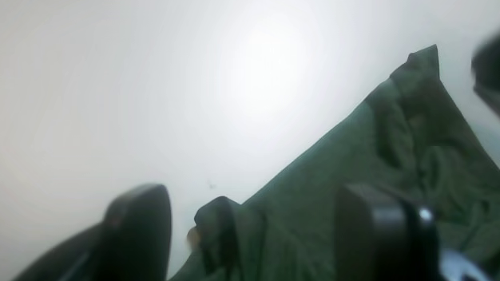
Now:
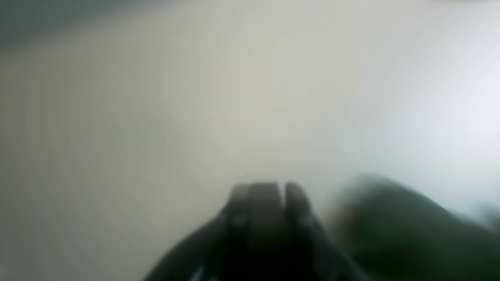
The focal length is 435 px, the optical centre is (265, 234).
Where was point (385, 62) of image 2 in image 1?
[17, 113]
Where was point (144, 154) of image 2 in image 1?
out of view
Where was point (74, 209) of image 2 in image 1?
out of view
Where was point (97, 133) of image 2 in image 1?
out of view
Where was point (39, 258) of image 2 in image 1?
out of view
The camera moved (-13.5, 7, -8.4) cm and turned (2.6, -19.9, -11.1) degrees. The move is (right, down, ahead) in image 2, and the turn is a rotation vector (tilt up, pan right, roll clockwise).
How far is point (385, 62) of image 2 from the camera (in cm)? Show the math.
In image 1: (17, 113)
Lens distortion: small
With the camera's turn undone = (17, 113) rotated by (-2.6, 19.9, 11.1) degrees = (213, 120)
Shift in x = 213 - 385 = -172 px
Pixels from centre = 213 - 265 = -52 px
Depth = (focal length * move right - pixels from centre * move ahead) / shift = (435 * (-13.5) - (-52) * (-8.4)) / (-172) = (-5872.5 - 436.8) / (-172) = -6309.3 / (-172) = 36.7 cm
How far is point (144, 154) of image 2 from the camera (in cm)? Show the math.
In image 1: out of view, so can't triangulate
Depth ≈ 31.0 cm
